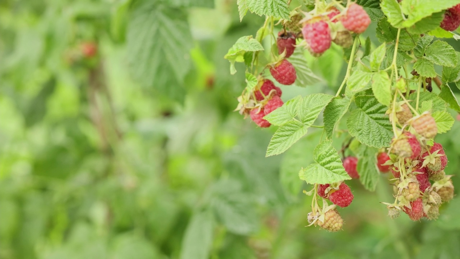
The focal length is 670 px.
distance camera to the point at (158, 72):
64.9 centimetres
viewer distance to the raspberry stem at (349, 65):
40.4 centimetres
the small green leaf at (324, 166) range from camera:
40.0 centimetres
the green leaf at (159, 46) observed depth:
64.3 centimetres
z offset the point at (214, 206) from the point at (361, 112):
34.4 centimetres
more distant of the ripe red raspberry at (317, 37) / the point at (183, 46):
The point at (183, 46)
